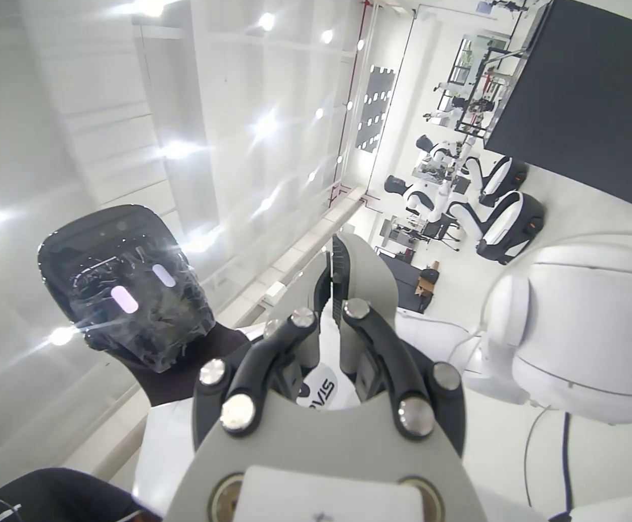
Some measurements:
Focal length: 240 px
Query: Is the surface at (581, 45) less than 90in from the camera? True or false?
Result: True
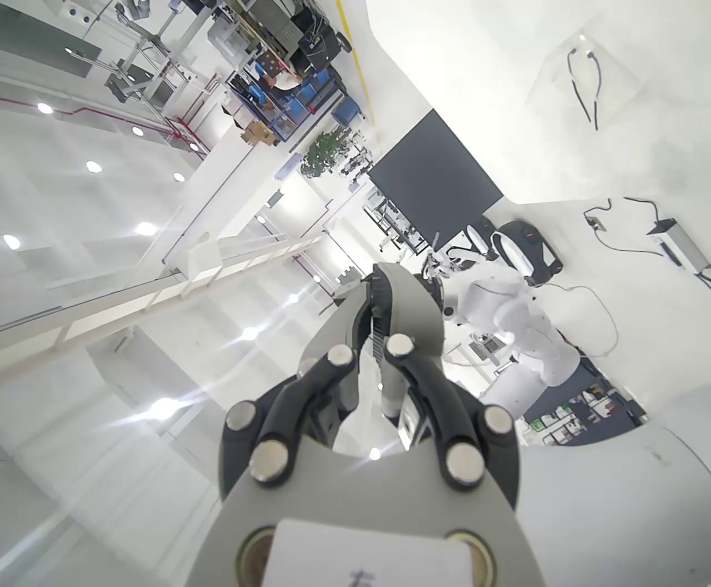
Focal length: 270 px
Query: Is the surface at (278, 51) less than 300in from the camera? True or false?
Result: True
